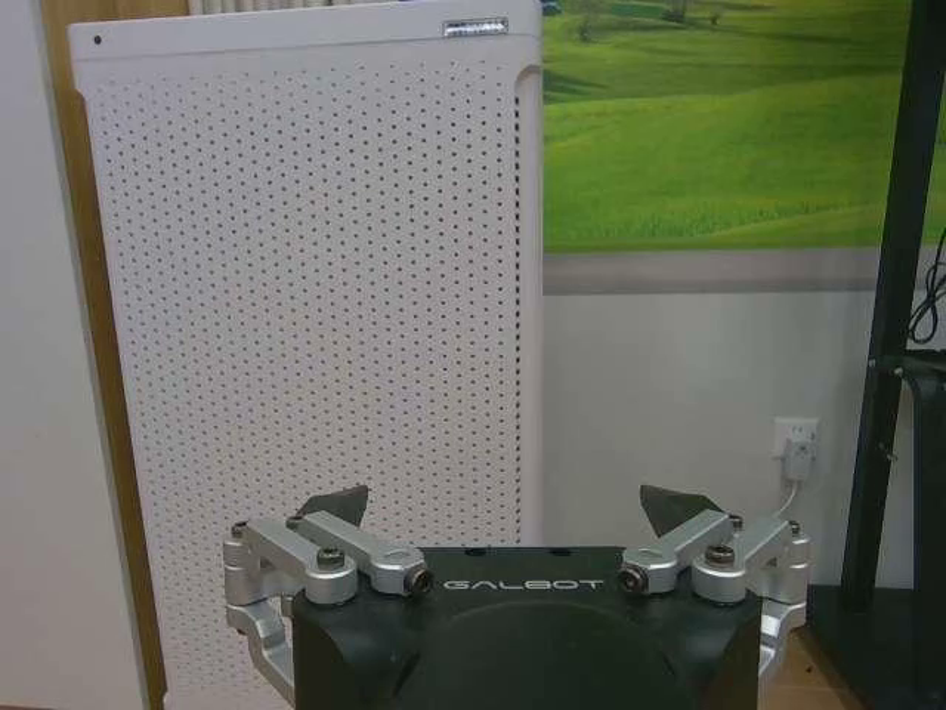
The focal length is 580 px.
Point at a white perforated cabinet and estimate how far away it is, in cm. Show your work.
Position in the image: (312, 340)
Edges: (123, 370), (540, 340)
Apparent size = √((540 − 123)² + (370 − 340)²) = 418 px
Real size ≈ 54.1 cm
Depth = focal length × real size / apparent size = 580 × 54.1 / 418 = 75.1 cm
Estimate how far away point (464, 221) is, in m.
0.66
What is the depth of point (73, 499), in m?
0.83
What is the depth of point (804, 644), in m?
1.15
